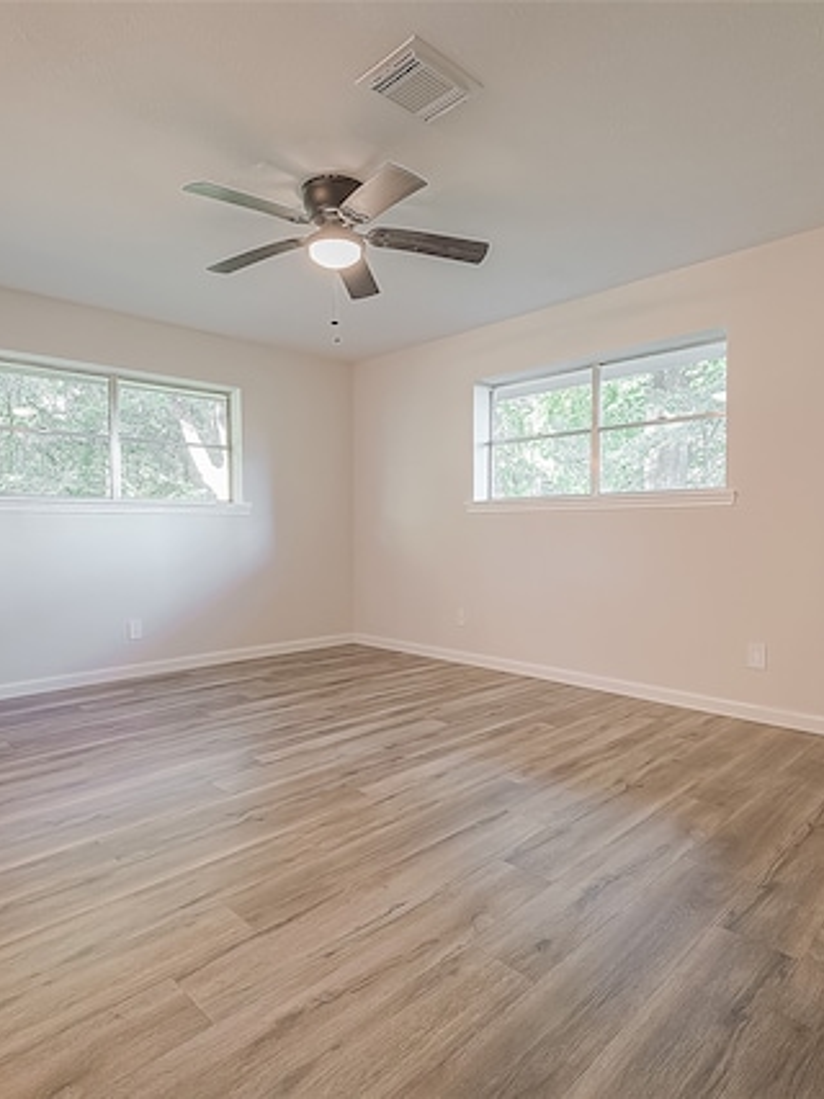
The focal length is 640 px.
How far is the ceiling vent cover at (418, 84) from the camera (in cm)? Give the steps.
Edges: (358, 79), (479, 88)
Actual size ~ 38.6 cm
Apparent size = sqrt((479 - 358)**2 + (88 - 79)**2) = 121 px
Depth = focal length * actual size / apparent size = 640 * 38.6 / 121 = 204.2 cm
